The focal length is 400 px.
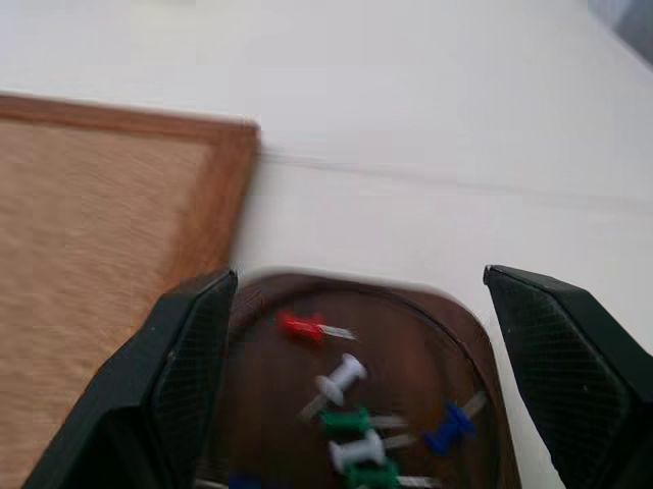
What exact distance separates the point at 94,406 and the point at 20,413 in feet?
0.234

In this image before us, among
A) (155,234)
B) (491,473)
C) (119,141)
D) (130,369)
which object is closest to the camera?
(130,369)

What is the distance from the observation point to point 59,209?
156 millimetres

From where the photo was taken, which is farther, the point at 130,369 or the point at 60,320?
the point at 60,320

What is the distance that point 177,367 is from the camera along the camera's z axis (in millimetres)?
63

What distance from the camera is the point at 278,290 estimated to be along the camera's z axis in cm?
14.8

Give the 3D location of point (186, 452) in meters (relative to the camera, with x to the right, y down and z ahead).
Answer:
(-0.022, 0.035, 0.067)

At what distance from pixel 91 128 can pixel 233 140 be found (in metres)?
0.067

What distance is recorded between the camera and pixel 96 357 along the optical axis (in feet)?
0.389

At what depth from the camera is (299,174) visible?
0.676ft

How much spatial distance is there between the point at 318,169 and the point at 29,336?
0.467 ft

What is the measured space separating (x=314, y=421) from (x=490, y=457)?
0.180 feet

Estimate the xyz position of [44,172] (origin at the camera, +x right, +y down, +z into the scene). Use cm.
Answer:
(-11.6, -3.0, 16.8)

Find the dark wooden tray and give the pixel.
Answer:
(408, 336)

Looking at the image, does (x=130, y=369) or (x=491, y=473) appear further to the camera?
(x=491, y=473)

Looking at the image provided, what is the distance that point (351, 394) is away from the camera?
13.1 cm

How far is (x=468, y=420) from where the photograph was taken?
5.06 inches

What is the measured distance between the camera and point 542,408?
77 millimetres
